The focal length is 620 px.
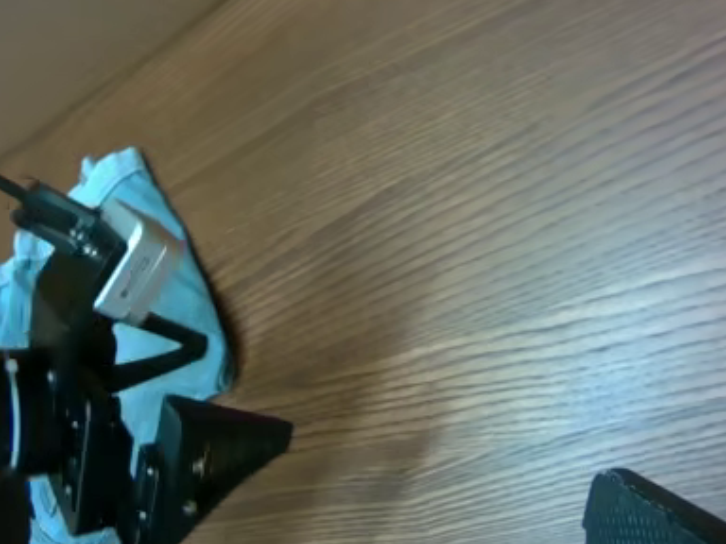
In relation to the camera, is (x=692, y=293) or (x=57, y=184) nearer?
(x=692, y=293)

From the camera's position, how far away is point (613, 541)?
3.56 inches

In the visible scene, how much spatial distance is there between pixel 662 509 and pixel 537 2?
0.412 metres

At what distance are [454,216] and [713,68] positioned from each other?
16.7 cm

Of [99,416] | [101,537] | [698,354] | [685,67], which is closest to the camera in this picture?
[99,416]

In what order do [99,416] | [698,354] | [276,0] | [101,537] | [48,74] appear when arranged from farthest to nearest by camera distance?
[48,74], [276,0], [101,537], [698,354], [99,416]

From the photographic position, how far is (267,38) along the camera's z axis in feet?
1.770

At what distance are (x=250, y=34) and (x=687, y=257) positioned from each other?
401 mm

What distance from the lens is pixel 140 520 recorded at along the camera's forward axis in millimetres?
237

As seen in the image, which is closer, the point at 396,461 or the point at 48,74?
the point at 396,461

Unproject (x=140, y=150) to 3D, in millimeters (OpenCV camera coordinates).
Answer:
(-221, -121, 591)

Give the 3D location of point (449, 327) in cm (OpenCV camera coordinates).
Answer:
(5.5, 3.6, 40.7)

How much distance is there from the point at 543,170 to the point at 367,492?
238 millimetres

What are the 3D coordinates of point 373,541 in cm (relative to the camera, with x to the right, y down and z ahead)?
(0.6, 17.5, 39.9)

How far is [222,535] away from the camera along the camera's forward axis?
45.4 cm

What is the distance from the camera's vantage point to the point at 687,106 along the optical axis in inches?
14.51

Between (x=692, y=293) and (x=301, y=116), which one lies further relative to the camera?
(x=301, y=116)

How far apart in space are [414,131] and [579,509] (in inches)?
10.50

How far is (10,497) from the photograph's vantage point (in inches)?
3.37

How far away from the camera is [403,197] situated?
44.2 centimetres

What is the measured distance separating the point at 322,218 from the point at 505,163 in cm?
14.1

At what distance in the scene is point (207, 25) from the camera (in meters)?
0.582

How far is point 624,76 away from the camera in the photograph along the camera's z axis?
38.8 cm
